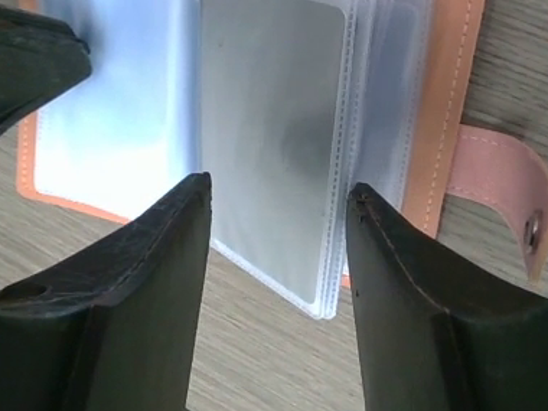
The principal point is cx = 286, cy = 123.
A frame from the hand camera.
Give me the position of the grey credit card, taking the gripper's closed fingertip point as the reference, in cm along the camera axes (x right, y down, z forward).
(-0.1, -3.9, 0.6)
